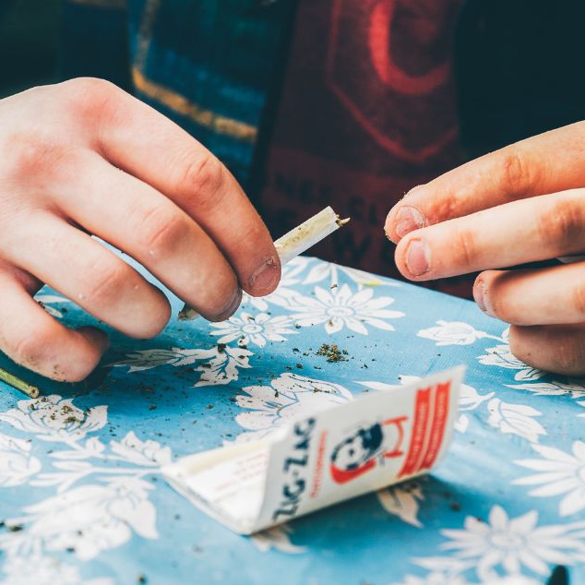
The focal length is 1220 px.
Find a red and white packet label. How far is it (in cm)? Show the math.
Pixel: (325, 455)
Edges: (192, 502), (456, 411)
Apparent span = √((456 - 192)² + (502 - 411)²) = 279 px
Actual span ≈ 7.9 cm
Distance = focal length × actual span / apparent span = 1220 × 7.9 / 279 = 34.5 cm
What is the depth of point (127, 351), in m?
0.442
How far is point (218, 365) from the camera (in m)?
0.431
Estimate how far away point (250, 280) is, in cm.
41.6
